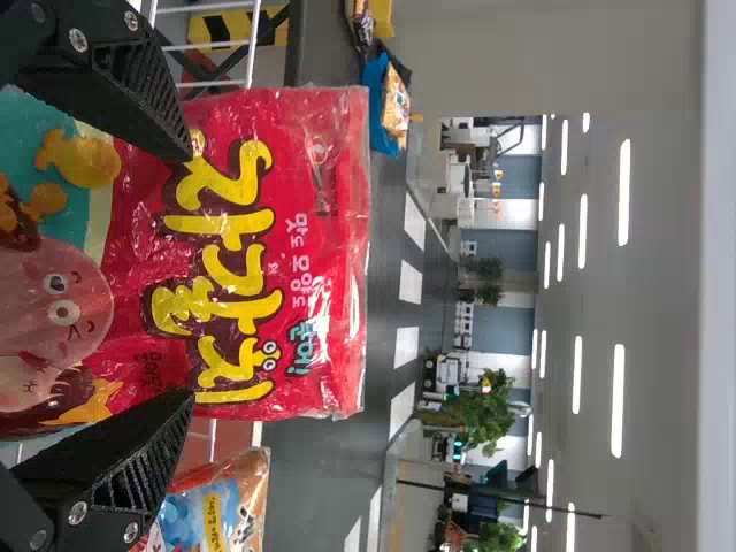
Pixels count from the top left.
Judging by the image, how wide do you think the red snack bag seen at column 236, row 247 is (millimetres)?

The width of the red snack bag seen at column 236, row 247 is 116 millimetres.

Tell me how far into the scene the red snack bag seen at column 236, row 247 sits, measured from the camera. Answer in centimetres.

Looking through the camera, the red snack bag seen at column 236, row 247 is about 18.9 centimetres away.

